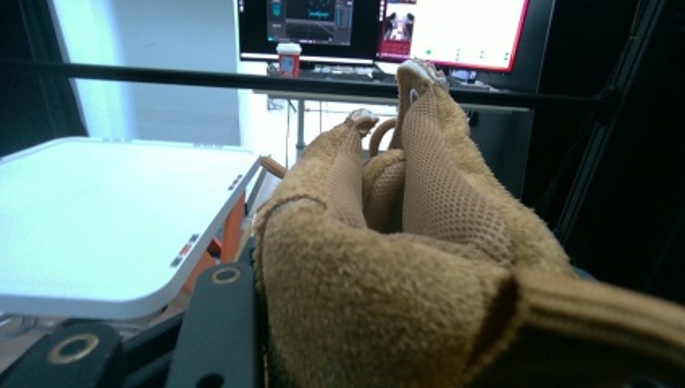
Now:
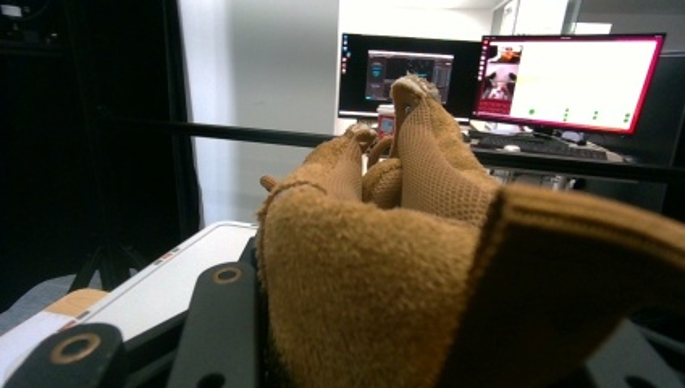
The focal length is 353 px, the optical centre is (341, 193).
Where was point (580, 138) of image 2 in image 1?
[470, 76]
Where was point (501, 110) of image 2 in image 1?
[402, 51]
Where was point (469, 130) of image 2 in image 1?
[373, 72]
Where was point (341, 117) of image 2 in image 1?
[244, 59]
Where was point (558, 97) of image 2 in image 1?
[450, 38]
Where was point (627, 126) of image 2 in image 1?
[507, 64]
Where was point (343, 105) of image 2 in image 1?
[244, 47]
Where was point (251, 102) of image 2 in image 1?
[139, 43]
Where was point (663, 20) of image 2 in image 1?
out of view
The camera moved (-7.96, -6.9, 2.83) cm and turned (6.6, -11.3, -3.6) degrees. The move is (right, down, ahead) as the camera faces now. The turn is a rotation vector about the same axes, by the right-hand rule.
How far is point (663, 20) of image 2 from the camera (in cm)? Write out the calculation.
Match in image 1: out of view, so can't triangulate
Depth ≈ 335.7 cm
